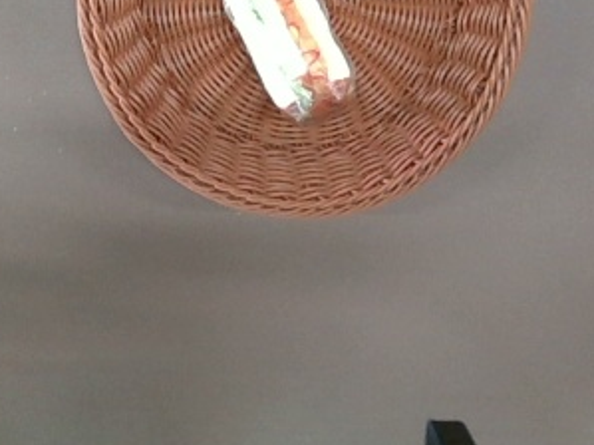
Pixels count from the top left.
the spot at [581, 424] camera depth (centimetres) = 66.9
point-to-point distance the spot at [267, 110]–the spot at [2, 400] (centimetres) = 33.3
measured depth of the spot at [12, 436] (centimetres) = 65.2
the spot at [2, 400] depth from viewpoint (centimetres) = 64.0
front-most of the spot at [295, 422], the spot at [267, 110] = spot at [267, 110]
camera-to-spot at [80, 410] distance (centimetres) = 64.6
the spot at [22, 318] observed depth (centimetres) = 61.6
